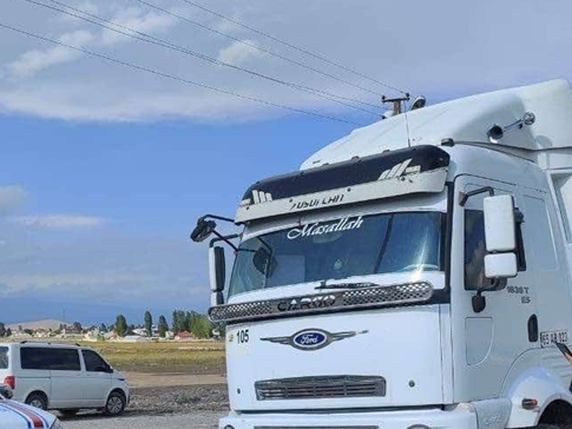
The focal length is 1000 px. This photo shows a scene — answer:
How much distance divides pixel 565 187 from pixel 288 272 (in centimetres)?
276

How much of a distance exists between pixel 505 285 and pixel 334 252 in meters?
1.26

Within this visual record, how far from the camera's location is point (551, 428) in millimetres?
7253

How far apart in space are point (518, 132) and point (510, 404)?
2588 millimetres

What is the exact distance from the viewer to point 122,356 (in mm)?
70838

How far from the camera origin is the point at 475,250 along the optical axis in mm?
6955

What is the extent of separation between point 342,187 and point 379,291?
3.38 feet

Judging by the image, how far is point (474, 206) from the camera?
280 inches

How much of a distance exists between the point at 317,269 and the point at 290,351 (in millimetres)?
646

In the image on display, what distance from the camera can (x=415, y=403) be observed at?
6525mm

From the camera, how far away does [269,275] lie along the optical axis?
7648 mm

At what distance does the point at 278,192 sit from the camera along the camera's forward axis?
789cm

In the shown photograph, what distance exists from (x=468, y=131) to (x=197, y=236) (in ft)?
7.90

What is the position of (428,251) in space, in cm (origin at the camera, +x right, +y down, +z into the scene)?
(98, 26, 683)

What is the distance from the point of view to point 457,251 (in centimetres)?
682

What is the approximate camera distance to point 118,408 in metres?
25.3

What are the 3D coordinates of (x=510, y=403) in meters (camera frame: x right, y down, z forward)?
(1.60, 1.35, 6.96)

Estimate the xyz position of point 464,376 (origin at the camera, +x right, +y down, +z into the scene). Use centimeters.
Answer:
(120, 109, 658)
